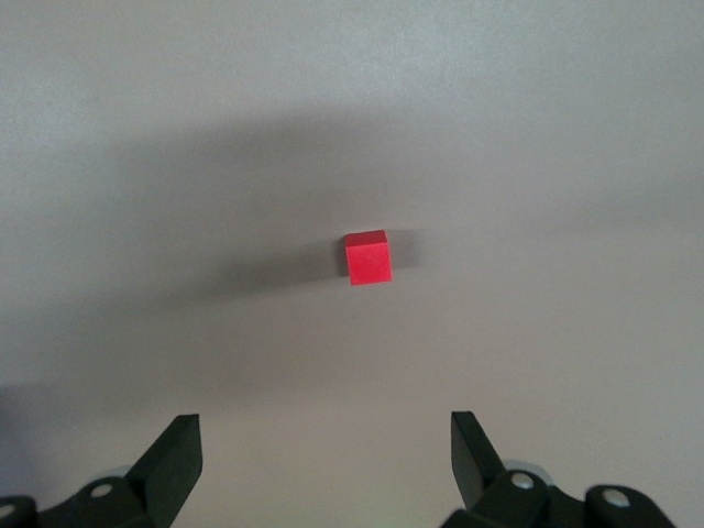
**What's the camera depth reading for the point at (439, 78)? [centimetres] Roughly is fine.**
33cm

**Is the red cube located at (366, 255) further back in the scene than the point at (356, 451)?**
no

**Let me know the depth of the point at (387, 374). [centimetres] Roughly is fine.**
44cm

**Which is the closer of the two, the point at (394, 68) or the point at (125, 300)?**
the point at (394, 68)

**what is distance of the point at (329, 154) to the camera
[centimetres] Roughly is fine.**
35cm

**From the red cube located at (366, 255), how far is the point at (387, 374)? [centimetres] Roughly is fine.**
15cm

**I need the actual distance from the point at (356, 451) to the point at (125, 300), not the on-screen one. [centimetres] Roughly is fine.**
29cm

**Can you tell if the point at (267, 228) is more than 80cm away from the camera?**
no

